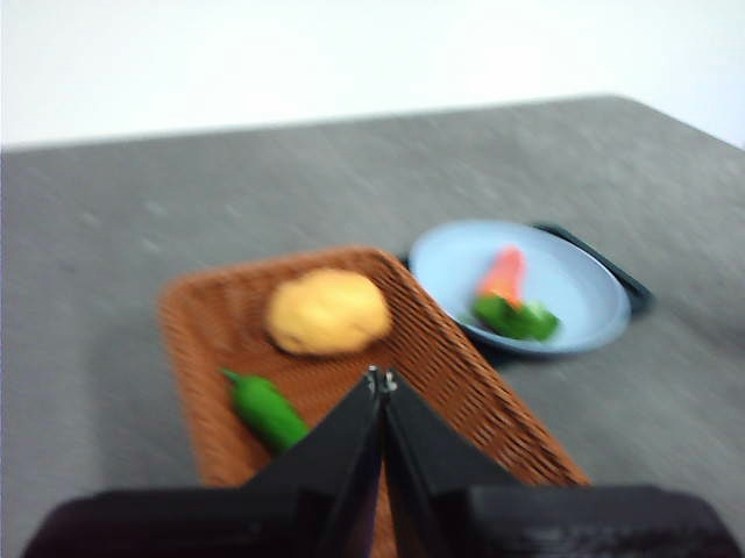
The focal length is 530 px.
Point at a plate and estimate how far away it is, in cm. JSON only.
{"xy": [454, 255], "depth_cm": 56.5}
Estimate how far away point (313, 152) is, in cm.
75.0
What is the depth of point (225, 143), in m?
0.741
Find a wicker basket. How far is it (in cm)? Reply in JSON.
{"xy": [211, 308], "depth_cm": 41.0}
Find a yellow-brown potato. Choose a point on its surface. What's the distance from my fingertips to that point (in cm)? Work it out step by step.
Where the fingertips would meet: pixel (380, 386), depth: about 13.3 cm
Yellow-brown potato: pixel (330, 310), depth: about 38.7 cm
Forward = object depth - fingertip depth = 38.7 - 13.3 = 25.4 cm
Right of the fingertips: about -3.7 cm
Down from the fingertips: about -0.4 cm
Straight-line distance = sqrt(forward^2 + right^2 + down^2) = sqrt(25.4^2 + (-3.7)^2 + (-0.4)^2) = 25.7 cm
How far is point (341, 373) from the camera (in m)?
0.412
